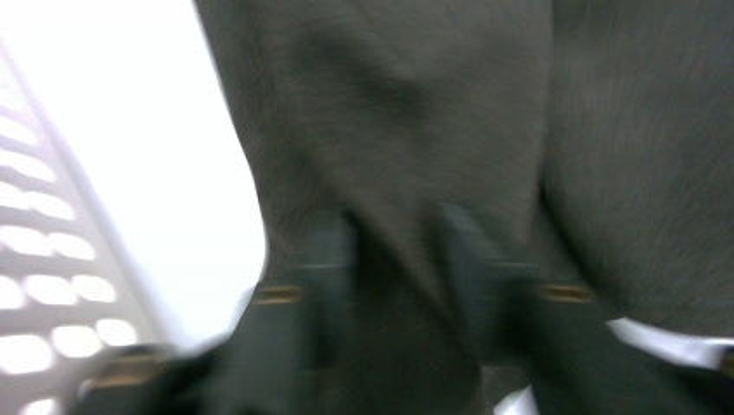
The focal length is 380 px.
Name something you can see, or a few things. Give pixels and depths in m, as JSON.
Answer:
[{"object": "bright table", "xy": [189, 173], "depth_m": 0.143}]

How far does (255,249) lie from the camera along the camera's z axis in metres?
0.14

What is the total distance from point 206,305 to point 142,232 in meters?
0.04

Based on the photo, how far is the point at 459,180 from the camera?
9.9cm

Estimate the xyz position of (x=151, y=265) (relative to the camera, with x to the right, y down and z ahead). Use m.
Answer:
(-0.080, 0.021, 0.138)

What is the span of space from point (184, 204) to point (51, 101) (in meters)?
0.07

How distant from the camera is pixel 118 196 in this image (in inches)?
5.60

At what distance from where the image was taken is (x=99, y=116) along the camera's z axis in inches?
5.82

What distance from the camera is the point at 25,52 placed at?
0.15 m

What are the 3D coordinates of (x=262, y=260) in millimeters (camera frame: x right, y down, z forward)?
(-37, 19, 134)

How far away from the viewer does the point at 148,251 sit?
0.455ft

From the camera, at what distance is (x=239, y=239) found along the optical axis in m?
0.14

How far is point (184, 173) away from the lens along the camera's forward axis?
14.4 centimetres

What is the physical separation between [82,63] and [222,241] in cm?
9.6

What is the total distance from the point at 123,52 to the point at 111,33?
0.01m
